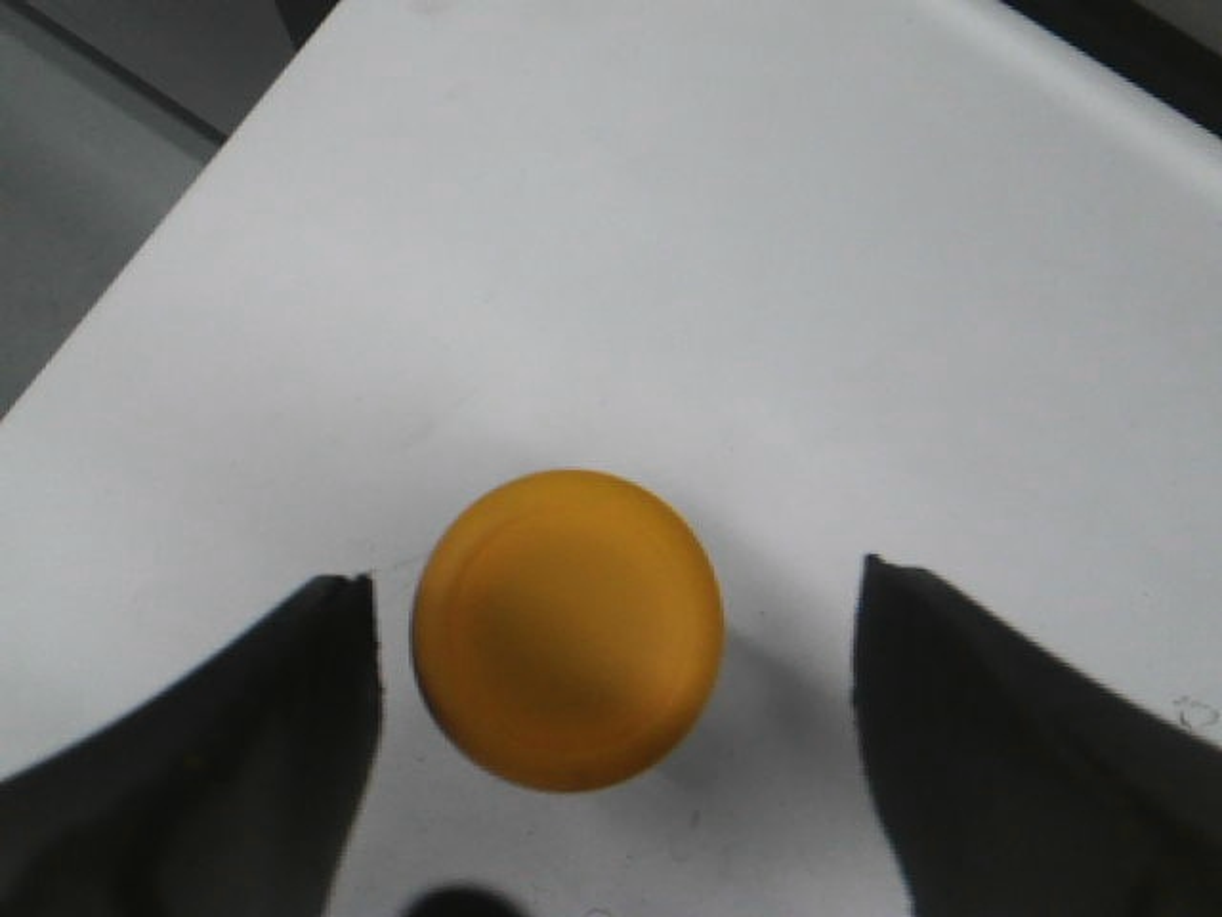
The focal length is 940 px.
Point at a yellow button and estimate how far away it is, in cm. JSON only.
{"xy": [566, 621], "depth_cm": 11.4}
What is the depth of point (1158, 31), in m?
0.22
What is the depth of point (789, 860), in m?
0.18
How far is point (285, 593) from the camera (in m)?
0.19
